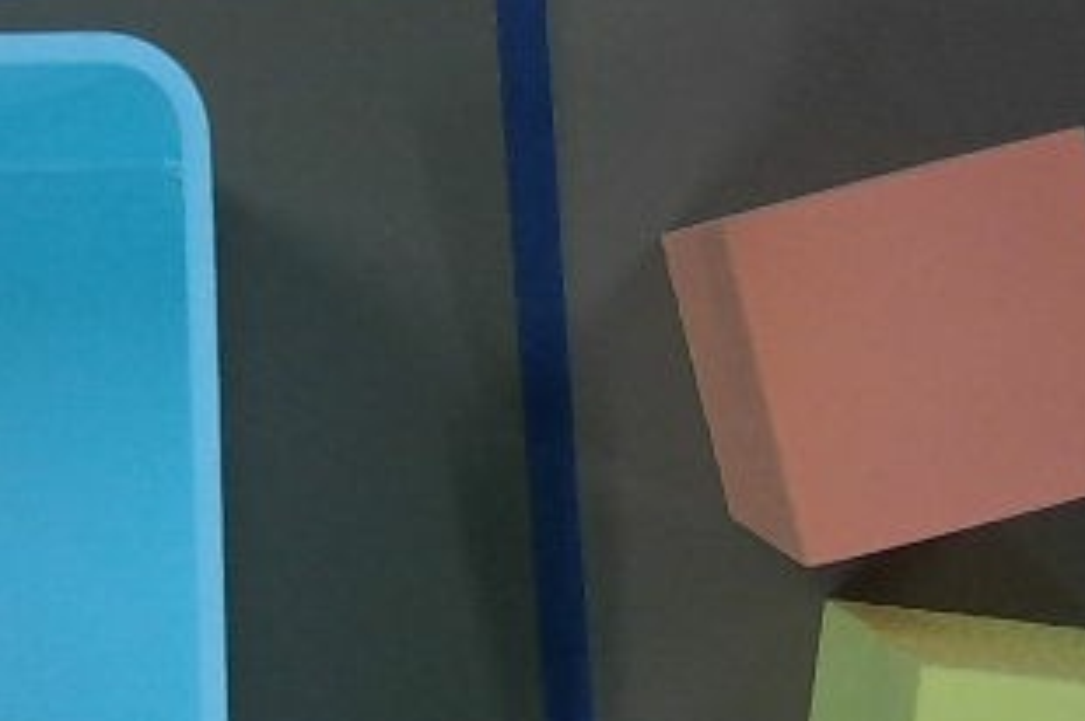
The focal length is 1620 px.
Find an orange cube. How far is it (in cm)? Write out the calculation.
Pixel: (908, 337)
Endpoints: (872, 178), (958, 525)
Apparent span = sqrt((958 - 872)^2 + (525 - 178)^2) = 357 px
True span: about 6.0 cm
Depth = focal length * true span / apparent span = 1620 * 6.0 / 357 = 27.2 cm
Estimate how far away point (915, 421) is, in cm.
27.3
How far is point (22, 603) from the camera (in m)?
0.335
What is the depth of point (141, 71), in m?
0.237
